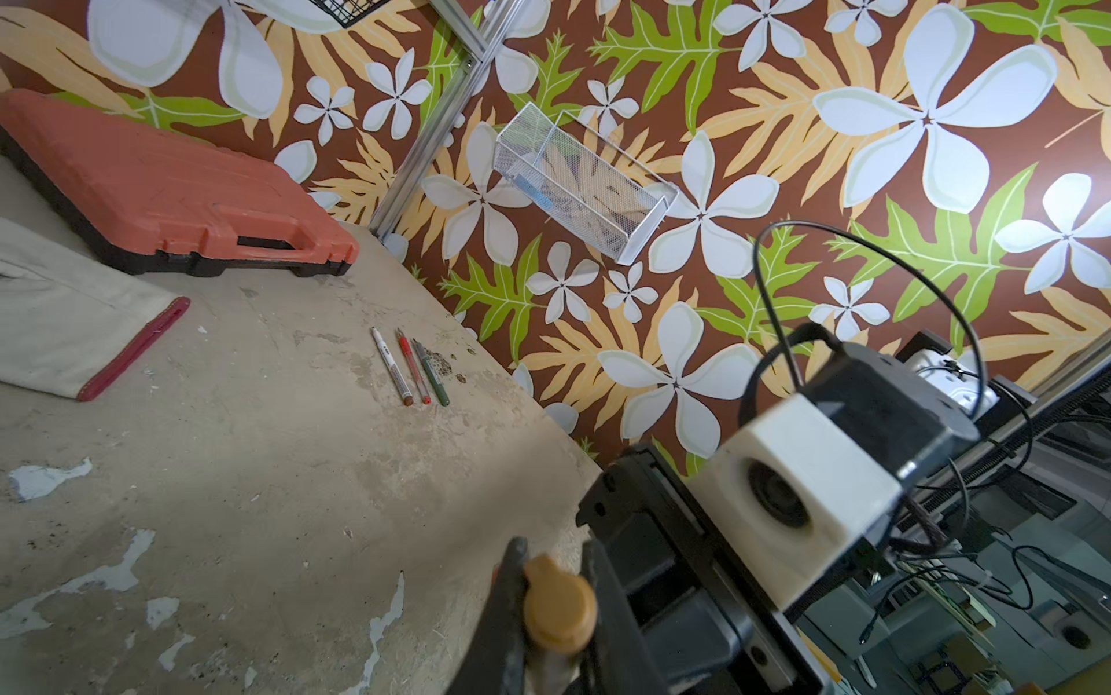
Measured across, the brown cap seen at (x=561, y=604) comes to 1.3 cm.
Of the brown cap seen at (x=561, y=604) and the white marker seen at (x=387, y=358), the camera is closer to the brown cap.
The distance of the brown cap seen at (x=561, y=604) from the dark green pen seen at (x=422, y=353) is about 52.6 cm.
